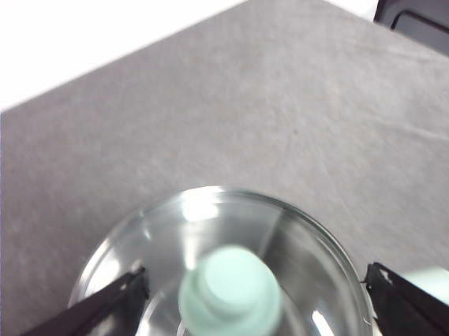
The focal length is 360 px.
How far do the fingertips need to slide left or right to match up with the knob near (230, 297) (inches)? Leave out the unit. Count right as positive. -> -0.5
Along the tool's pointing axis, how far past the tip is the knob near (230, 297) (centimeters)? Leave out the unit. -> 2.2
